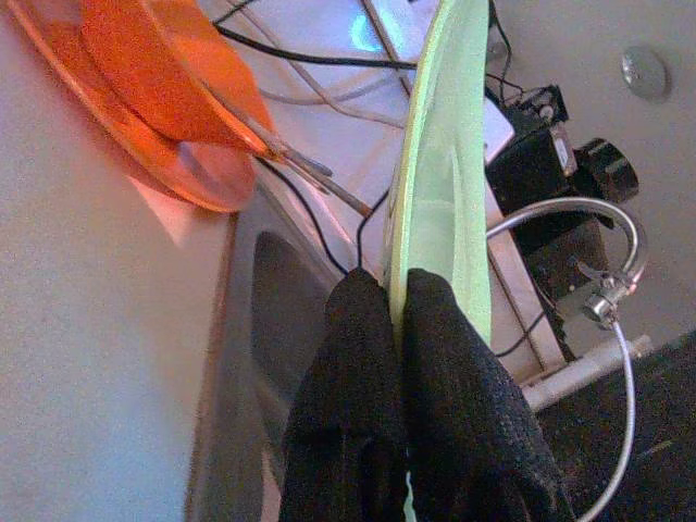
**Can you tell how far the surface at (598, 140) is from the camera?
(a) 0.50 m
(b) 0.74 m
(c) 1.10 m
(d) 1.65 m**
(b)

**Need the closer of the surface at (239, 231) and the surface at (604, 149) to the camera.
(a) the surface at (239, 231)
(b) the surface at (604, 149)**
(a)

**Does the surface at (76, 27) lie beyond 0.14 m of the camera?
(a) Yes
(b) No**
(a)

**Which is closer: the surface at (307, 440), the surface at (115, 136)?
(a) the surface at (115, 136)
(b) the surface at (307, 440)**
(b)

